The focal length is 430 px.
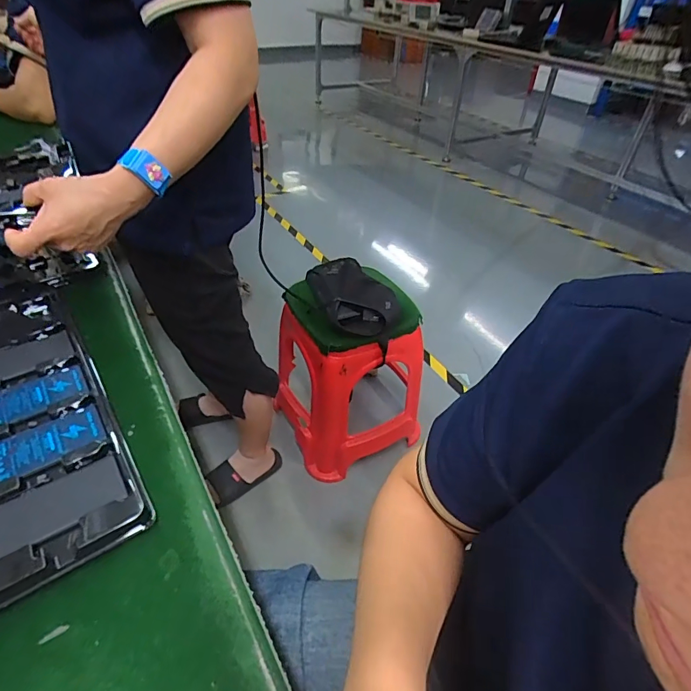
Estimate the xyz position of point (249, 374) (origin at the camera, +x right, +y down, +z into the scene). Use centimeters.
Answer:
(-20.4, 6.3, 92.4)

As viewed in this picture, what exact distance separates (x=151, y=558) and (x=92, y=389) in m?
0.163

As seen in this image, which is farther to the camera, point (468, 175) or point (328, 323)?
point (468, 175)

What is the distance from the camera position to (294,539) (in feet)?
3.439

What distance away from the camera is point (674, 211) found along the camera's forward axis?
2054mm

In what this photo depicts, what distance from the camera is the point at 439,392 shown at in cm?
139.6

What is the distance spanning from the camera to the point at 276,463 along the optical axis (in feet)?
3.849

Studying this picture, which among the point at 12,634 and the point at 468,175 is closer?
the point at 12,634

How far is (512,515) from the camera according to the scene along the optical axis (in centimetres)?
25.5

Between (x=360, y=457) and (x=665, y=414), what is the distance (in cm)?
99.6

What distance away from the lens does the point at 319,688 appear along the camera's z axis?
1.438 feet

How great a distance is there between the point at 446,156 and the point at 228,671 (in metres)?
2.554

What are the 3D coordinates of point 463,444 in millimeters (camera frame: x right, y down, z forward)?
(83, 70, 306)

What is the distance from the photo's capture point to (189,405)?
128.5cm

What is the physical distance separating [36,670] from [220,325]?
62.1 centimetres

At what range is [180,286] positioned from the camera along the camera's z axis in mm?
718

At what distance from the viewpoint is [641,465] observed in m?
0.197

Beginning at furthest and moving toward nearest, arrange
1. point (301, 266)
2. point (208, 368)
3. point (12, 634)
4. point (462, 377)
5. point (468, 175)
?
point (468, 175), point (301, 266), point (462, 377), point (208, 368), point (12, 634)

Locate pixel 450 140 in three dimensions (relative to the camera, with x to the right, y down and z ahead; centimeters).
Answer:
(60.3, -117.0, 247.9)

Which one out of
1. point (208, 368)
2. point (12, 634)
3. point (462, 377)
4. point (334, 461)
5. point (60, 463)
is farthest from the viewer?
point (462, 377)

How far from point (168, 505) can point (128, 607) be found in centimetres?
6.8

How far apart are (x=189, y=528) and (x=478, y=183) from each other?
249.5 cm

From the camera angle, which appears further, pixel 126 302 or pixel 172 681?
pixel 126 302
